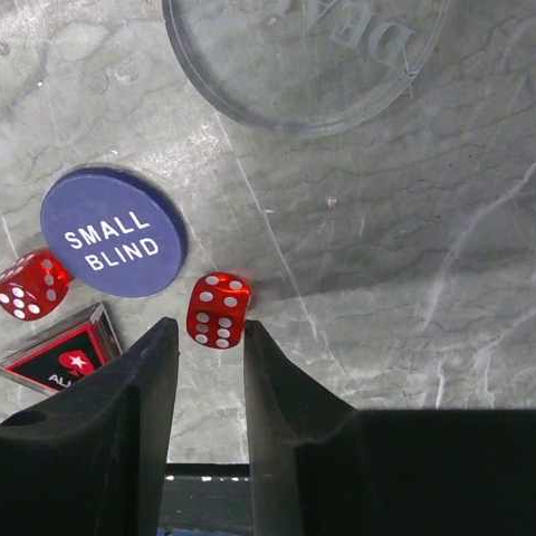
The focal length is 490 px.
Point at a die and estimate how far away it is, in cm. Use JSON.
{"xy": [220, 298], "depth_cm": 15.2}
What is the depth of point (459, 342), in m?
0.154
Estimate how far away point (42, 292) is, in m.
0.161
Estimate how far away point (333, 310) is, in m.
0.157
